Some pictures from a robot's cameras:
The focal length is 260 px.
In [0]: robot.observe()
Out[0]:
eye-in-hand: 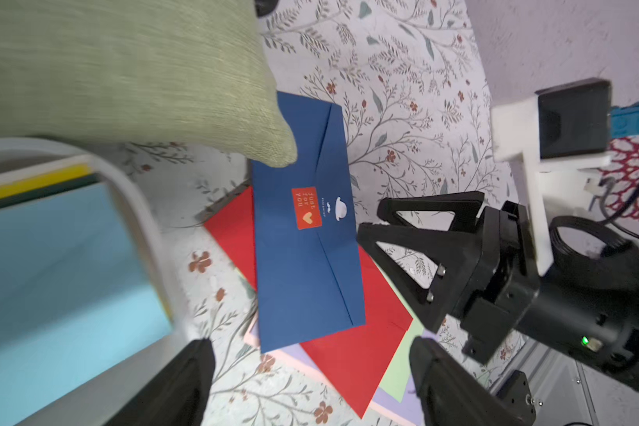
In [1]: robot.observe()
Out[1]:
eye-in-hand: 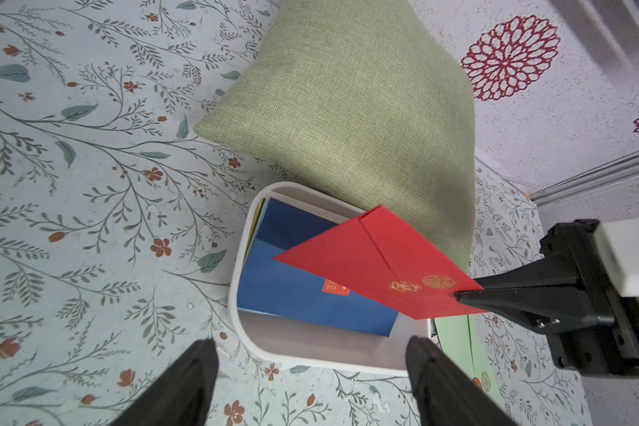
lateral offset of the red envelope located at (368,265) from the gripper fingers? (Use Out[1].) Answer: 3.6 cm right
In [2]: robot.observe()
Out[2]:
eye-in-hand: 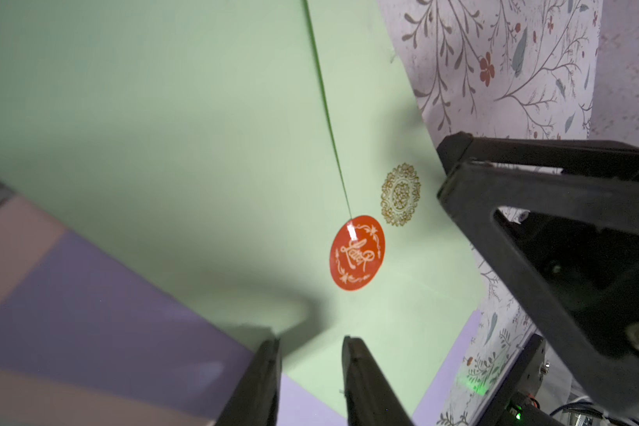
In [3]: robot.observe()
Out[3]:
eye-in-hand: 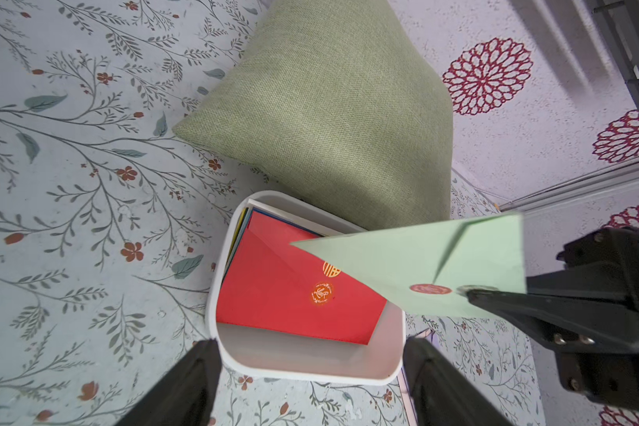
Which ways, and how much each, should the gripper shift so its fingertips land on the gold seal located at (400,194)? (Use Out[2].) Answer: 3.3 cm right; 4.3 cm up; 3.6 cm forward
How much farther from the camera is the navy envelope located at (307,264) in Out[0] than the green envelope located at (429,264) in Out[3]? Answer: 8.1 cm
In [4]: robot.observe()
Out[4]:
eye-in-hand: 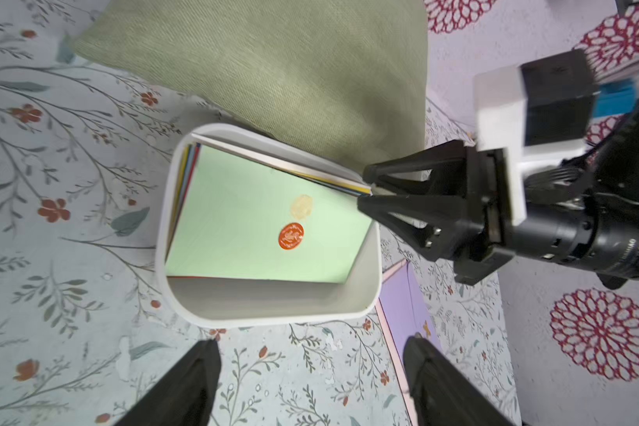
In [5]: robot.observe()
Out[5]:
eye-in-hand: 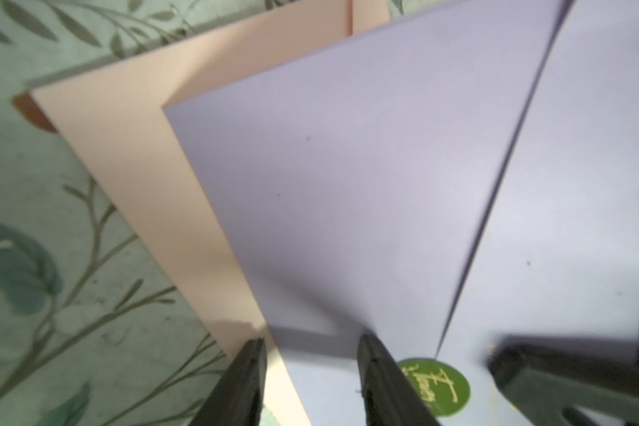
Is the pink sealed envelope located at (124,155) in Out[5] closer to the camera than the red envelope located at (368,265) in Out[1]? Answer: Yes
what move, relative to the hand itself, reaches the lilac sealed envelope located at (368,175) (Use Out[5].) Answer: 1.3 cm right; 6.3 cm up; 0.4 cm forward
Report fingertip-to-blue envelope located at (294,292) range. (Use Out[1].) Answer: 17.7 cm
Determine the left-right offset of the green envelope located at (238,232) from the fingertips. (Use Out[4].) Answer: 7.1 cm left
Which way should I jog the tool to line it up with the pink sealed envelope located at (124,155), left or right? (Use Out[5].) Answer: Left
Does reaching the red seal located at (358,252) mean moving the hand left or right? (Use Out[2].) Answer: Right
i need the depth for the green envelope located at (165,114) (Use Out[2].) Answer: 6.0 cm
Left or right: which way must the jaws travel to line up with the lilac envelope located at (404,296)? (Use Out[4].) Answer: Right
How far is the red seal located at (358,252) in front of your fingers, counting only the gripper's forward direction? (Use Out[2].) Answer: 1.9 cm
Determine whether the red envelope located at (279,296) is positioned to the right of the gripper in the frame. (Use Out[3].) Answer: No
